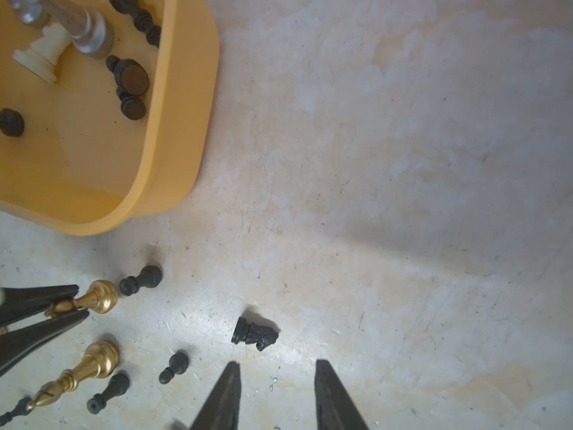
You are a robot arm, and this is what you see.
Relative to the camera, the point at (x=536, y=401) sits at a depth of 145 mm.
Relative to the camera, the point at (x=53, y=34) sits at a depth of 178 mm.
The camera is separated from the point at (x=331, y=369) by 84 mm.
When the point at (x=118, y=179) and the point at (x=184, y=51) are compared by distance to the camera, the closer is the point at (x=184, y=51).
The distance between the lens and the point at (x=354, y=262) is 160 mm.
